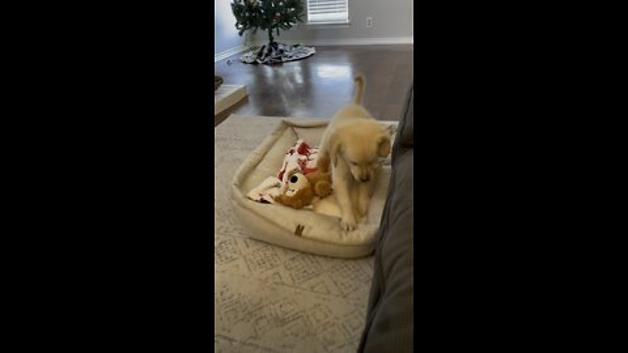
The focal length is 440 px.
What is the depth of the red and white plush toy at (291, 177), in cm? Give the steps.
Edge pixels: (317, 148), (265, 203)
Real size ≈ 29.2 cm
Size in pixels = √((317 − 265)² + (203 − 148)²) = 76 px
Distance from the camera = focal length × real size / size in pixels = 440 × 29.2 / 76 = 169.1 cm
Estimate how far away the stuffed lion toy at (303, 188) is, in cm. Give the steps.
Edge pixels: (273, 196), (332, 184)
Real size ≈ 22.7 cm
Size in pixels = √((332 − 273)² + (196 − 184)²) = 60 px
Distance from the camera = focal length × real size / size in pixels = 440 × 22.7 / 60 = 166.5 cm
